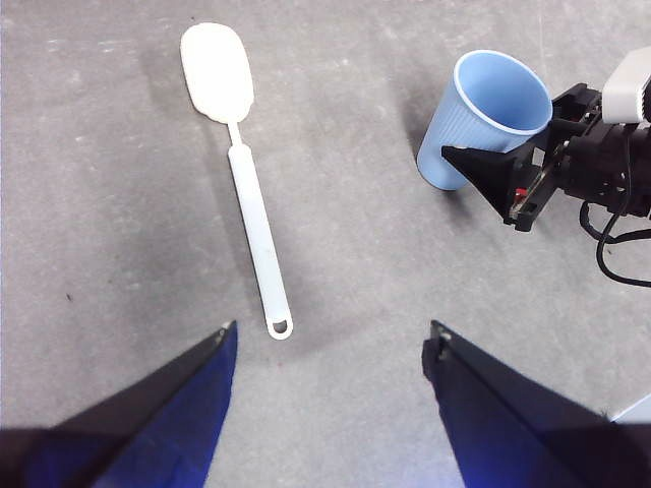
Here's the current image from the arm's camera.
[request] What is the depth gap between the gripper fingertips and the brush seen at (253, 223), along the approach direction only? Measure in inches.
[reply] Roughly 9.7 inches.
[request] The brush seen at (253, 223): left or right of the hand?
[reply] Left.
